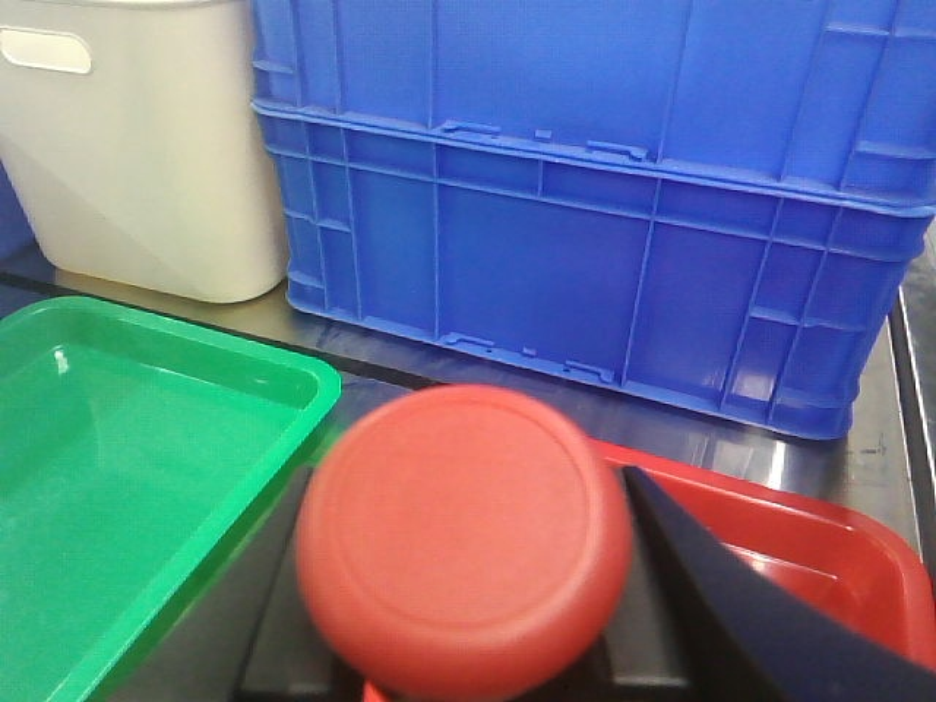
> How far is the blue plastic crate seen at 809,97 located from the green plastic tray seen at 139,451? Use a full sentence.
The blue plastic crate seen at 809,97 and the green plastic tray seen at 139,451 are 42.9 cm apart.
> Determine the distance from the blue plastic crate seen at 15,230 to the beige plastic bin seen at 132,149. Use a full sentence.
A string stretched from the blue plastic crate seen at 15,230 to the beige plastic bin seen at 132,149 would measure 22.0 cm.
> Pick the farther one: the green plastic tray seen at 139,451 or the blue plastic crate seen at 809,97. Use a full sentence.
Between the blue plastic crate seen at 809,97 and the green plastic tray seen at 139,451, the one that lies farther from the camera is the green plastic tray.
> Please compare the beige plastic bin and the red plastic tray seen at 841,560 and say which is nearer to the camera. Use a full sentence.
Between the beige plastic bin and the red plastic tray seen at 841,560, the one more in the foreground is the red plastic tray.
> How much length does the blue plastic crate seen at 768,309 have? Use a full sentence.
Taking its longest dimension, the blue plastic crate seen at 768,309 measures about 39.4 cm.
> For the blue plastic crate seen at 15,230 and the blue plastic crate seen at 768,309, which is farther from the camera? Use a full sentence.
In this photo, of the blue plastic crate seen at 15,230 and the blue plastic crate seen at 768,309, the more distant one is the blue plastic crate seen at 15,230.
